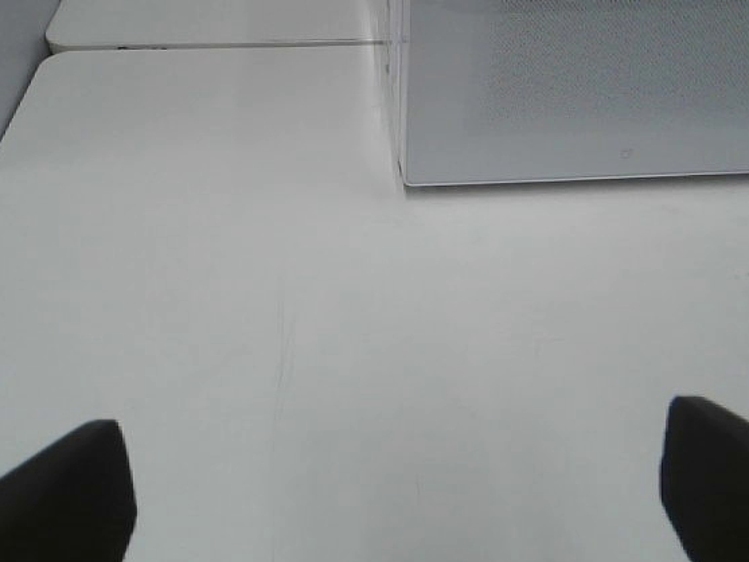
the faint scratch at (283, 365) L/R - left
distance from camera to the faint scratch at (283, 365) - 0.45 m
